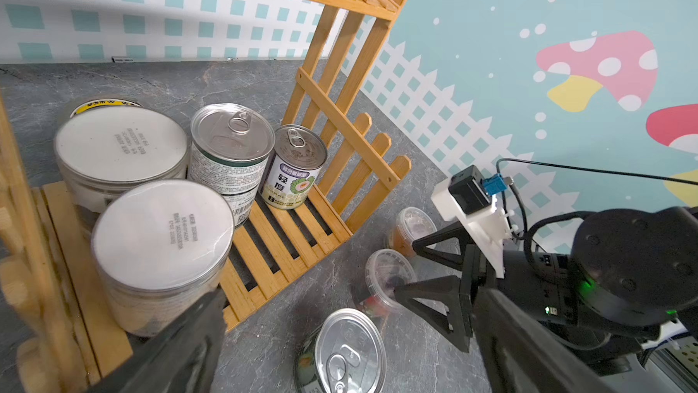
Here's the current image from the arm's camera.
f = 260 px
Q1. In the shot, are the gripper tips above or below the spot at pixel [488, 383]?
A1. Above.

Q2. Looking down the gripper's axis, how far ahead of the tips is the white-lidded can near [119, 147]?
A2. 12.8 centimetres.

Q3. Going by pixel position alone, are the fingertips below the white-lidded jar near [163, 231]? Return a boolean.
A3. True.

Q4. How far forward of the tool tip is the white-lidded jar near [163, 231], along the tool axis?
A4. 8.0 centimetres.

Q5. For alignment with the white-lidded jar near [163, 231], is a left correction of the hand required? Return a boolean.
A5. True

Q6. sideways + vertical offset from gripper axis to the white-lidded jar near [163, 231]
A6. 12.9 centimetres to the left, then 3.6 centimetres down.

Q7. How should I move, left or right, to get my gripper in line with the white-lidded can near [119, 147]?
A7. Left.

